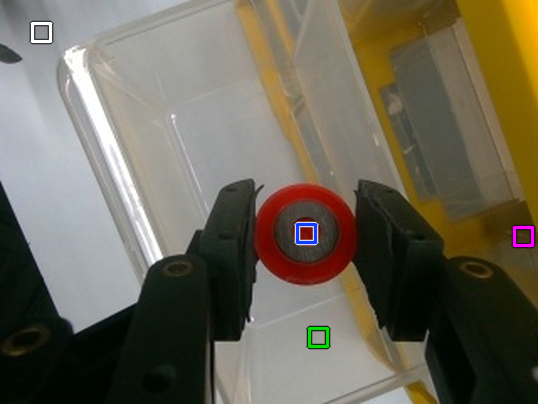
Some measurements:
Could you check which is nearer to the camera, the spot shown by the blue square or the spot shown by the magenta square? The spot shown by the blue square.
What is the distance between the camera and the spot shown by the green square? 40.0 centimeters.
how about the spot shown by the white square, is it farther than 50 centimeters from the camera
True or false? False.
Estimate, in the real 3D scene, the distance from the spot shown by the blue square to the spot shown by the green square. 34.3 centimeters.
